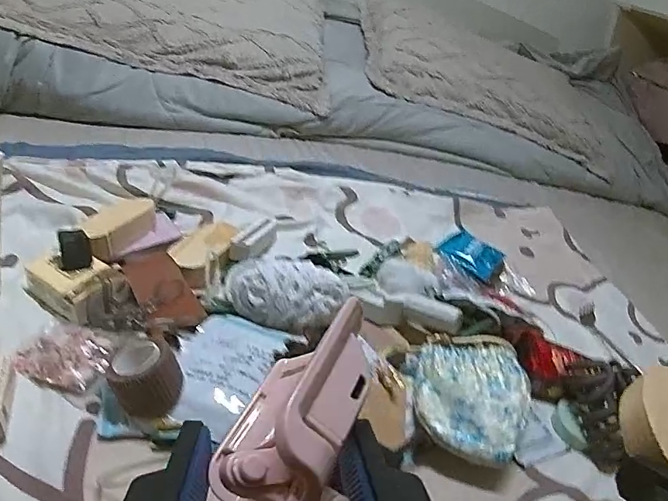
(1) For the brown tape roll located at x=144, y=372, the stationary target, which direction must the pink eyelash curler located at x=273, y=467 be moved horizontally in the image? Answer in JSON.
Solution: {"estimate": "left"}
(2) Would you say the brown tape roll is narrower than 1.6 centimetres? Answer in JSON.
Solution: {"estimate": false}
(3) hey, quick one: if someone slid the pink eyelash curler over to the brown tape roll, would it be getting closer to the camera or farther from it? Answer in JSON.
Solution: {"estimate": "farther"}
